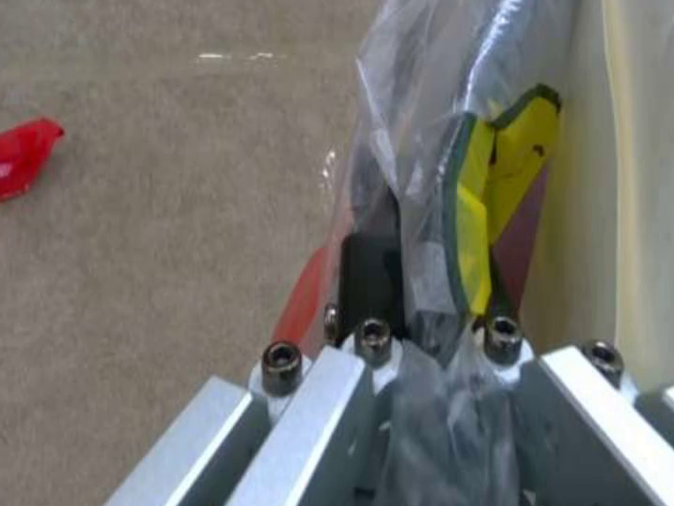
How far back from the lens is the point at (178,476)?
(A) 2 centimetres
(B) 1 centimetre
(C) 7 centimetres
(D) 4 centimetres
(C) 7 centimetres
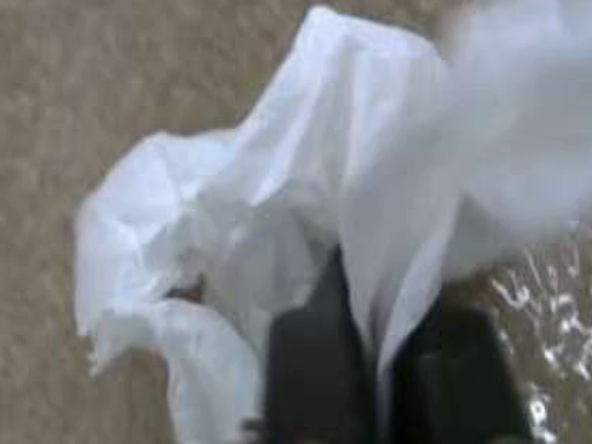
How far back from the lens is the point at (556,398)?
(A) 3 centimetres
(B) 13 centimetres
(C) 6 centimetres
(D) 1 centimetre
(B) 13 centimetres
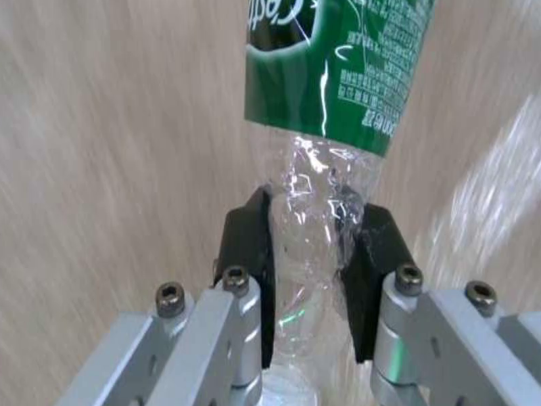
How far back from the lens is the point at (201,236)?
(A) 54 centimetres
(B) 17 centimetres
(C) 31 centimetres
(C) 31 centimetres
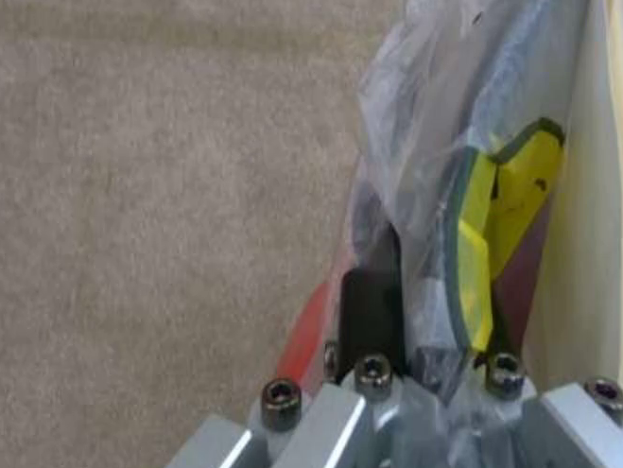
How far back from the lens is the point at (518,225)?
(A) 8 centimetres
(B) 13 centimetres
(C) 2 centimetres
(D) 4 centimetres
(B) 13 centimetres
